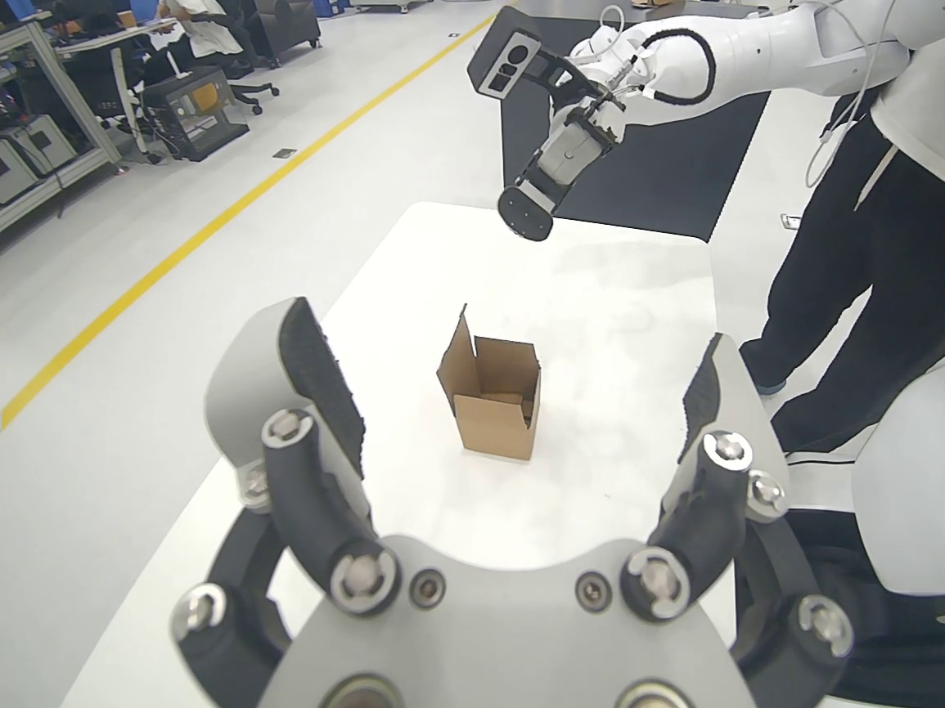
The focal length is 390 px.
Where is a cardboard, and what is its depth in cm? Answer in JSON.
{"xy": [492, 385], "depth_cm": 50.8}
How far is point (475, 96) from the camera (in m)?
2.985
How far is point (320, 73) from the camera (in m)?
3.511
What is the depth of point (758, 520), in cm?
7.9
